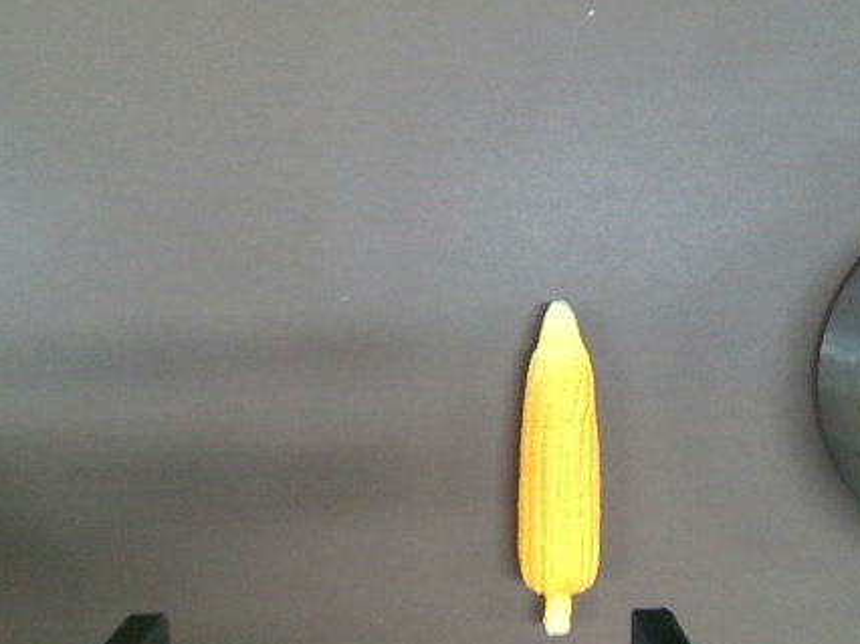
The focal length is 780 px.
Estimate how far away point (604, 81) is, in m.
0.485
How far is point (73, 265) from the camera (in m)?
0.499
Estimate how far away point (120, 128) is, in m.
0.491
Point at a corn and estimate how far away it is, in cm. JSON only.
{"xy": [560, 475], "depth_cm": 47.0}
